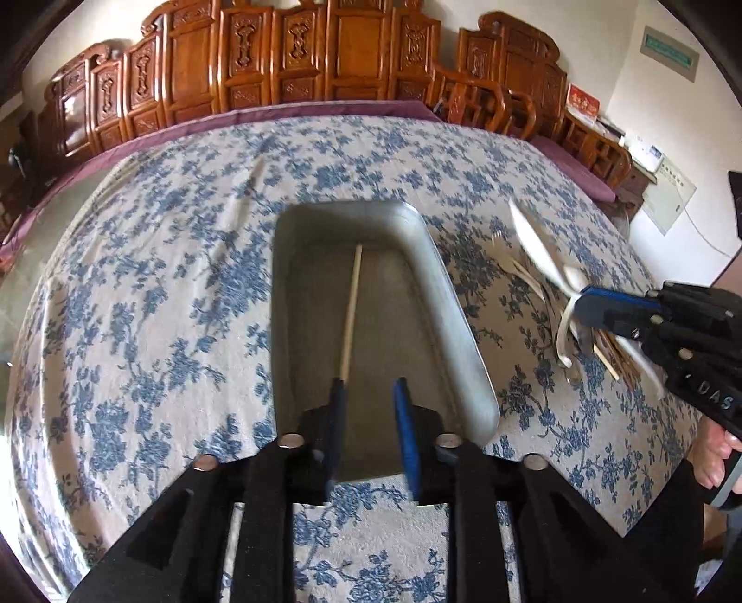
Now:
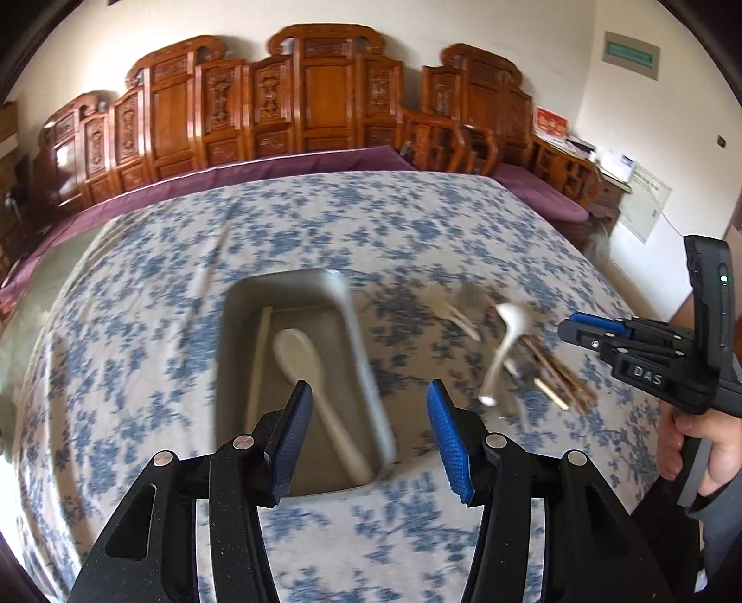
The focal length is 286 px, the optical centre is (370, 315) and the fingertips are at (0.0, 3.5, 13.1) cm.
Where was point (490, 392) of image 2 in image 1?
[563, 352]
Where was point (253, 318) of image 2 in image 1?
[302, 254]
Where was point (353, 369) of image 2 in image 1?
[430, 318]
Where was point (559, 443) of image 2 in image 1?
[613, 414]
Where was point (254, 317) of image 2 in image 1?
[303, 253]
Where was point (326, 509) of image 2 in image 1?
[401, 483]
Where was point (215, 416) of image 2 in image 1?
[258, 368]
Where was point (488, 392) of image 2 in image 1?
[559, 353]
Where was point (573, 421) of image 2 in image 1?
[623, 393]
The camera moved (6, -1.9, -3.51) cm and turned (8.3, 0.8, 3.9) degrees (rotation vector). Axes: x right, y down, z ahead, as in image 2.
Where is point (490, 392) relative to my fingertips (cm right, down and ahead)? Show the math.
Same point in image 1: (563, 352)
Lens distortion: too large to triangulate
Estimated depth ≈ 25.4 cm
Right of the camera ≈ 11.7 cm
Down from the camera ≈ 7.5 cm
Offset = (right, down, depth) - fingertips = (11.7, 7.5, 25.4) - (0.0, 3.5, 13.1) = (11.7, 4.0, 12.3) cm
Would the fingertips close on that exact spot? no
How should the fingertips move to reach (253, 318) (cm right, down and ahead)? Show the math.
Same point in image 1: (302, 254)
Lens distortion: too large to triangulate
Estimated depth ≈ 29.5 cm
Right of the camera ≈ -12.8 cm
Down from the camera ≈ 0.3 cm
Offset = (right, down, depth) - fingertips = (-12.8, 0.3, 29.5) - (0.0, 3.5, 13.1) = (-12.8, -3.2, 16.4) cm
Would the fingertips close on that exact spot? no
